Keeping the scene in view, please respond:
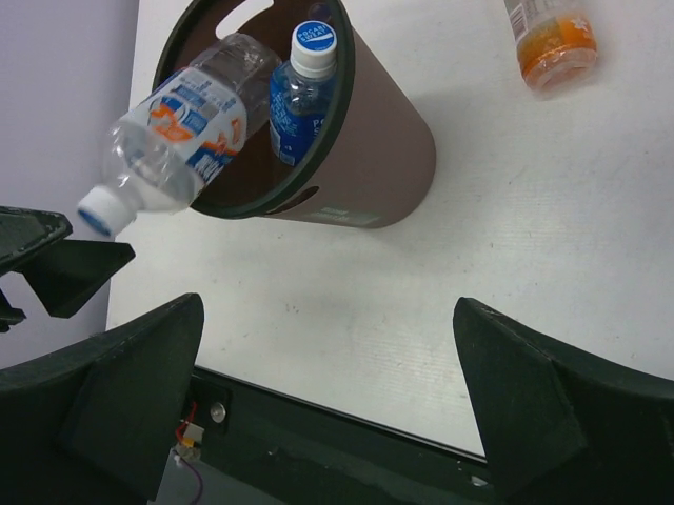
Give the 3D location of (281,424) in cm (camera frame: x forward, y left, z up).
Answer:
(56.9, 7.3, -23.9)

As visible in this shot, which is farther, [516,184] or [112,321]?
[112,321]

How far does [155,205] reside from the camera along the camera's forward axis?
0.265 m

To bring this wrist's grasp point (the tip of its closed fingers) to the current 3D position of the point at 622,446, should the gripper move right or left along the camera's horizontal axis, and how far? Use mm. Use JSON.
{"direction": "right", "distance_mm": 47}

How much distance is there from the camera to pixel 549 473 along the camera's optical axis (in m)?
0.083

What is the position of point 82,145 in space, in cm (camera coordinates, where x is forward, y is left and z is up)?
(77.1, 47.4, 19.8)

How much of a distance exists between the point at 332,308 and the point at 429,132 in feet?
0.813

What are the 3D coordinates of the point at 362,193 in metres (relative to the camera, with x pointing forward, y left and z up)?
(0.357, -0.024, 0.050)

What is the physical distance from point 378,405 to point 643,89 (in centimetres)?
42.5

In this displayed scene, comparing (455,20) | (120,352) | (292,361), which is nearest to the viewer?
(120,352)

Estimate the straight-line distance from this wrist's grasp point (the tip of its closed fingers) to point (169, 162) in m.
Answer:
0.170

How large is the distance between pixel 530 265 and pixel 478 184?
4.02 inches

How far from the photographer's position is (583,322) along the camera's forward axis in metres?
0.392

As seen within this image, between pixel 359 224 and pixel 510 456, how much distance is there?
0.364 meters

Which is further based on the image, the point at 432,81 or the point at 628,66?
the point at 432,81

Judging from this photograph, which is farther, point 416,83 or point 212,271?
point 212,271

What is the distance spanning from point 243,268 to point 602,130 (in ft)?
1.570

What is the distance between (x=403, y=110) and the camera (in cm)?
38.0

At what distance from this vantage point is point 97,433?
82 millimetres

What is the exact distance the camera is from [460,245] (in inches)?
18.05

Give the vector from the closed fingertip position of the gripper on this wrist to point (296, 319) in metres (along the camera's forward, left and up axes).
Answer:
(0.419, 0.050, -0.075)

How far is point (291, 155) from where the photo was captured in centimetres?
33.8

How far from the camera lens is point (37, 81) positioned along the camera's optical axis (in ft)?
2.299

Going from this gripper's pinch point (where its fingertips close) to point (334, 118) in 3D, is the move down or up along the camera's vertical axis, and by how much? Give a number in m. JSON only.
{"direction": "up", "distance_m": 0.103}

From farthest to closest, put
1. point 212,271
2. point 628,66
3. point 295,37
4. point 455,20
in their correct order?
point 212,271 → point 455,20 → point 628,66 → point 295,37

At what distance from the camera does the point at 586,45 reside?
1.181ft

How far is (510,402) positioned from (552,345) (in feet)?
0.058
